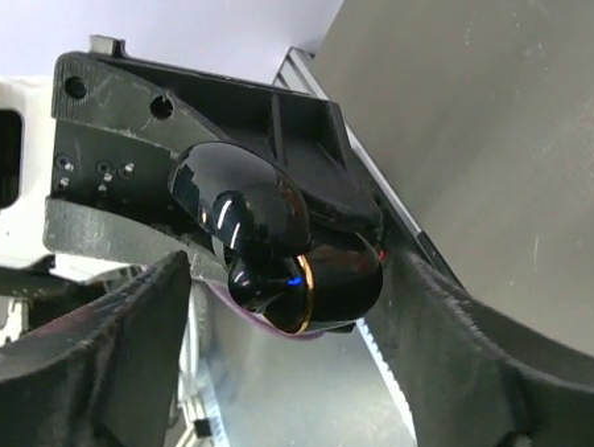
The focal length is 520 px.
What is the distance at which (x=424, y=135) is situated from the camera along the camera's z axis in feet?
1.620

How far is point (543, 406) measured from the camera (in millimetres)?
62

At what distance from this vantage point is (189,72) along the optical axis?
191mm

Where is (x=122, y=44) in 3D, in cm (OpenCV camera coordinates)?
(-6.7, -6.8, 19.4)

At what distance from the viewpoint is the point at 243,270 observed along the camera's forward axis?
0.394 ft

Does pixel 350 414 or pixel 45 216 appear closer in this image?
pixel 45 216

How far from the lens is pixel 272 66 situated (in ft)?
2.339

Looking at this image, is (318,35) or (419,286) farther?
(318,35)

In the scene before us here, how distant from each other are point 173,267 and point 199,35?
0.577 m

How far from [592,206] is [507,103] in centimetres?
11.2

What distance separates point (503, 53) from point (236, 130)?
0.324m

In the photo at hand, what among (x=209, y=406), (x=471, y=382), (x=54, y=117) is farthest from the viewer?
(x=209, y=406)

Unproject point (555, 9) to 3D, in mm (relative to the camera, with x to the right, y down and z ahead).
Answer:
(201, -165, 387)

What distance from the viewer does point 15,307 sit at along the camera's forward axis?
1.941 ft

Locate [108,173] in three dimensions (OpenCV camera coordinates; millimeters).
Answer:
(-71, -19, 195)

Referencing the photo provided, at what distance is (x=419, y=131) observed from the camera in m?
0.501

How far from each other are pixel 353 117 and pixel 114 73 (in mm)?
445

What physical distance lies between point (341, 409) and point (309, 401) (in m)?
0.059

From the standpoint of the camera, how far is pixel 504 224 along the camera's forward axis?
41.4 centimetres

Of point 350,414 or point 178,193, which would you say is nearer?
point 178,193

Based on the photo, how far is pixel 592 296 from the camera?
1.158 ft

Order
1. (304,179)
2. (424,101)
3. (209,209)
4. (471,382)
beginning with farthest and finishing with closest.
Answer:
(424,101) > (304,179) > (209,209) > (471,382)

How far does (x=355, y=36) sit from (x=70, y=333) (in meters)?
0.571
